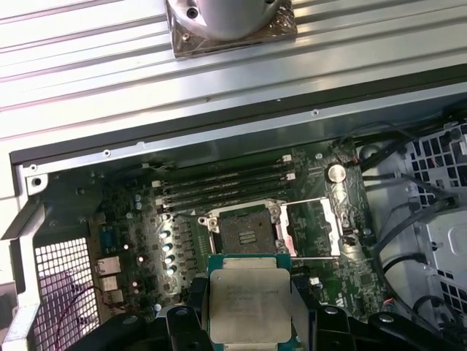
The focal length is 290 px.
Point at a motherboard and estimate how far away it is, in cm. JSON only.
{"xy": [295, 201], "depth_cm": 33.1}
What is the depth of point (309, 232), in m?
0.33
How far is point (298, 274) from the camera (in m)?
0.32
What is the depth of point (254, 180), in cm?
33.2
